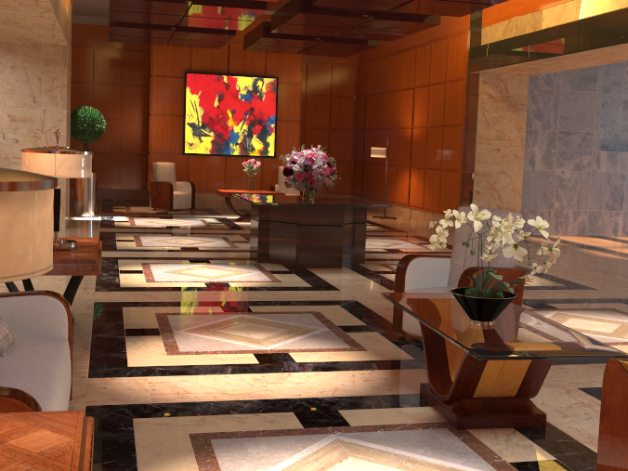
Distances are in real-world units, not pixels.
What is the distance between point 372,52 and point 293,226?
10.8 m

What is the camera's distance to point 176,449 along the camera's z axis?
3653 mm

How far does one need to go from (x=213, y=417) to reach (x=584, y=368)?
2579 millimetres

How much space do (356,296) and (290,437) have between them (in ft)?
12.6

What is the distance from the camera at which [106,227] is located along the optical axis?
511 inches

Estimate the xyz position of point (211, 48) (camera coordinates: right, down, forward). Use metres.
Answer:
(-2.16, -3.94, 17.27)

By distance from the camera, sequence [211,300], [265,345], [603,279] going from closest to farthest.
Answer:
1. [265,345]
2. [211,300]
3. [603,279]

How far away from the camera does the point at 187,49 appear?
56.3ft

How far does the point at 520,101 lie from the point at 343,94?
7017 mm

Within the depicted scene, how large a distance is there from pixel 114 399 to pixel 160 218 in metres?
10.6

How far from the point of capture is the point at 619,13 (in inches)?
388

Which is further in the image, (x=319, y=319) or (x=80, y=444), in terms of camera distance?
(x=319, y=319)

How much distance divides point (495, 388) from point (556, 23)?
8532mm

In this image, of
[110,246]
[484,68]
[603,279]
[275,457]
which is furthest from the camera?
[484,68]

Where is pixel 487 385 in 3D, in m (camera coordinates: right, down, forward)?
(0.87, 0.75, 4.15)

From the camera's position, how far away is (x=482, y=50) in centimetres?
1346

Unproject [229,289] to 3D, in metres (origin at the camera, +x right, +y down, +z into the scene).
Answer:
(-0.79, 0.51, 7.77)

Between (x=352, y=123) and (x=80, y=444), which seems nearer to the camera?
(x=80, y=444)

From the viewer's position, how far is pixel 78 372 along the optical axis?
188 inches

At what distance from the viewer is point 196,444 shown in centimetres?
372

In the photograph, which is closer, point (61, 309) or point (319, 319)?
point (61, 309)

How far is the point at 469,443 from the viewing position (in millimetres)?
3873

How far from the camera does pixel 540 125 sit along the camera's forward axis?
14.3 m
